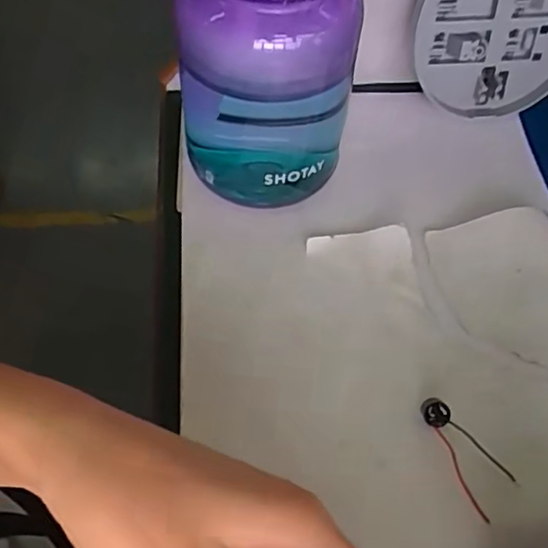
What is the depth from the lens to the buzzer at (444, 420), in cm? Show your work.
Edge pixels: (422, 417), (490, 520)
True size across the view ≈ 5.5 cm
Size in pixels = √((490 − 422)² + (520 − 417)²) = 123 px
Focal length ≈ 600 px
Distance from the camera = focal length × true size ÷ size in pixels = 600 × 5.5 ÷ 123 = 26.8 cm
